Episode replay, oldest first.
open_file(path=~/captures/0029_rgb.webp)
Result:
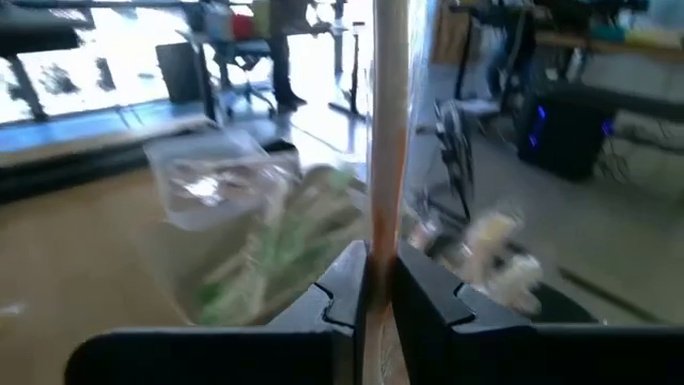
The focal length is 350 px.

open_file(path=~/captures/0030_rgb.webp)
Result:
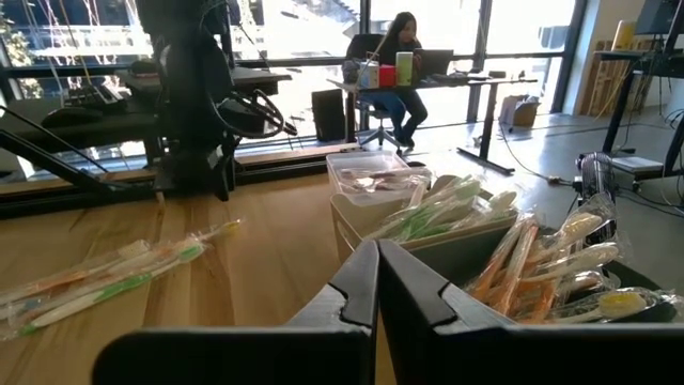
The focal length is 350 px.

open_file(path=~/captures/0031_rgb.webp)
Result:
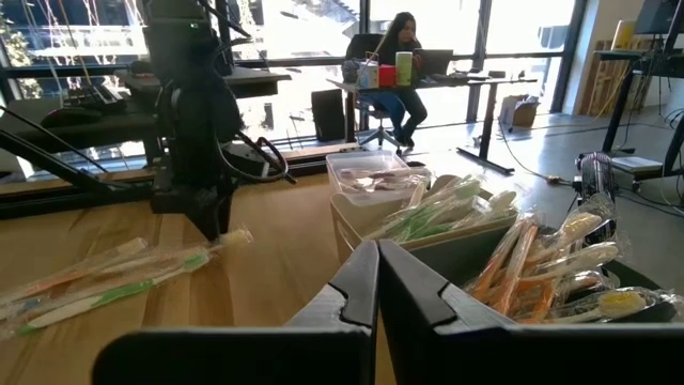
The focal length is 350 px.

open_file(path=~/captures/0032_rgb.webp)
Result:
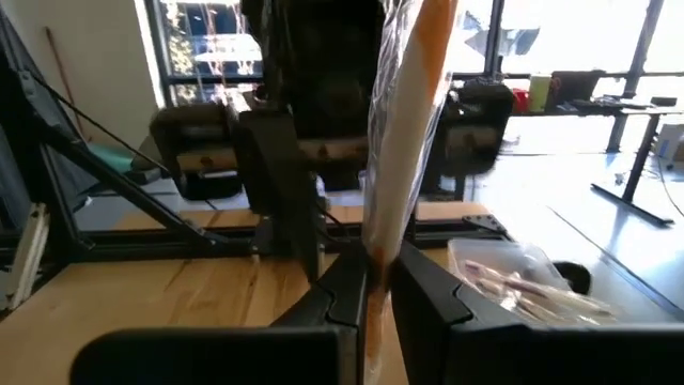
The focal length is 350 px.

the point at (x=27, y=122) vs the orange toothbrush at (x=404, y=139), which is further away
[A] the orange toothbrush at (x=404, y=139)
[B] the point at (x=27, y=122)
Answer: [B]
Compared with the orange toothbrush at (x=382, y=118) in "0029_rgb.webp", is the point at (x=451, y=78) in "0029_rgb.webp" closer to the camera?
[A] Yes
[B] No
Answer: [B]
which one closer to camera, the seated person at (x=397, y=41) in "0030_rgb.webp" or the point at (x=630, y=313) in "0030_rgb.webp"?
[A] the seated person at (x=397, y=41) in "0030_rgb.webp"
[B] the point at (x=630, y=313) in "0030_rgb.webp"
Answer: [B]
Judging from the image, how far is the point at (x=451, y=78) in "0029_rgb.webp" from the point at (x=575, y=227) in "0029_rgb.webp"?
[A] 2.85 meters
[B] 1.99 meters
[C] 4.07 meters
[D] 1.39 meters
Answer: [A]
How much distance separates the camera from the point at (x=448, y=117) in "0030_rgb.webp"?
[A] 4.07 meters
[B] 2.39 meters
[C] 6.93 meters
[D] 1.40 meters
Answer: [A]
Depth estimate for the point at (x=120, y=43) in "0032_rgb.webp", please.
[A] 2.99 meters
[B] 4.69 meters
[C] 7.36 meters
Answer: [A]
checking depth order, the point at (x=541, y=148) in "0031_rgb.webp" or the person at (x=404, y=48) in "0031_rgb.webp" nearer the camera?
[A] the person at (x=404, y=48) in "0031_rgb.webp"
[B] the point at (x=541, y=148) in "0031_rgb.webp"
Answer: [A]
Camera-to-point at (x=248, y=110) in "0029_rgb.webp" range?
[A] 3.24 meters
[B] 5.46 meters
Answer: [A]
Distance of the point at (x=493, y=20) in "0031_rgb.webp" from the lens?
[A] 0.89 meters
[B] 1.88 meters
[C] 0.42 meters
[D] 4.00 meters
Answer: [D]
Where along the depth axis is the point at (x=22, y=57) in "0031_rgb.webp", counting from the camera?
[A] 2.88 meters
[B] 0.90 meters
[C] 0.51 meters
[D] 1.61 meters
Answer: [A]
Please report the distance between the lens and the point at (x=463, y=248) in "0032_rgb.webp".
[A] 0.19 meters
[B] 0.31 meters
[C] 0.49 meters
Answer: [C]
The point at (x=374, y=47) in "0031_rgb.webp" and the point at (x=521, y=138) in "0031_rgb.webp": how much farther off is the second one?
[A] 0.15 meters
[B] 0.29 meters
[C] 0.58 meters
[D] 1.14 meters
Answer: [D]
